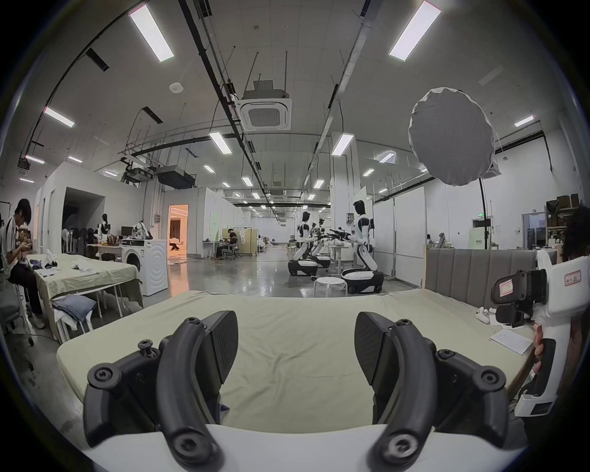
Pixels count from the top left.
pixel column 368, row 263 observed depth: 2.80m.
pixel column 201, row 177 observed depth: 8.35m.
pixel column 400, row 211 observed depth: 3.22m.
